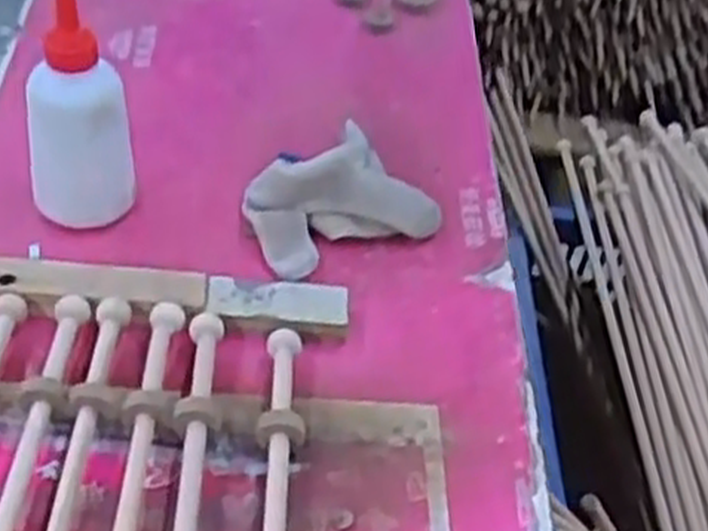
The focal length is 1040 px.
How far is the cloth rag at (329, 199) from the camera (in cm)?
66.1
